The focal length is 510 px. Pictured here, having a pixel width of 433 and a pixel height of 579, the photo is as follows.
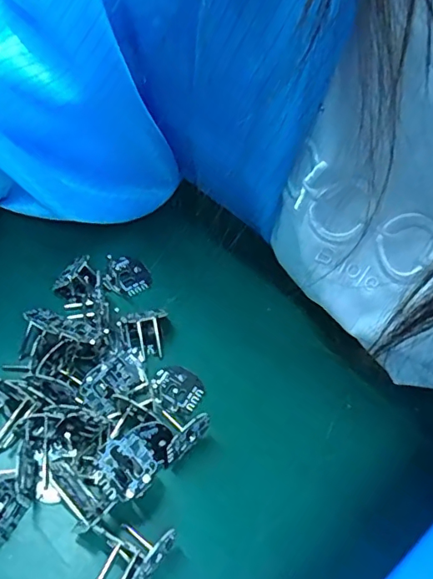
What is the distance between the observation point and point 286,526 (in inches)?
8.11

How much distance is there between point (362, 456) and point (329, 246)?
0.302 feet

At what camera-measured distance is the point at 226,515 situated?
208 mm

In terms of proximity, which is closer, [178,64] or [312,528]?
[312,528]

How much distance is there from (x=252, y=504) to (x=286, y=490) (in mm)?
16

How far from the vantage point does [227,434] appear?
0.229 meters

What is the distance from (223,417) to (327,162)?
0.392 feet

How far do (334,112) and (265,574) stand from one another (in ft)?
0.581

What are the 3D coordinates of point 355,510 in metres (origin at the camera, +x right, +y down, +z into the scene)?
(0.056, 0.089, 0.208)

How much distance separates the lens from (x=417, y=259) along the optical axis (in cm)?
21.1

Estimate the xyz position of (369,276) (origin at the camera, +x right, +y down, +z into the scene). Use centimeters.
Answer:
(6.7, -0.6, 22.9)

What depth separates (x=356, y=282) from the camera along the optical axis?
9.20 inches

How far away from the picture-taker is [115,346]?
249 mm

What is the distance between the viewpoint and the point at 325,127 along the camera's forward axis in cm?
20.4

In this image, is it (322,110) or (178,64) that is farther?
(178,64)

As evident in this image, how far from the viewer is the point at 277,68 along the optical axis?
202 mm

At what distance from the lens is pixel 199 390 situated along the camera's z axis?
0.788 feet

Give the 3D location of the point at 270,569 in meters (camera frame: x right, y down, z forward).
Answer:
(0.021, 0.106, 0.195)

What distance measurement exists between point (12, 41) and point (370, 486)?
247mm

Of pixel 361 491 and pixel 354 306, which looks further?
pixel 354 306
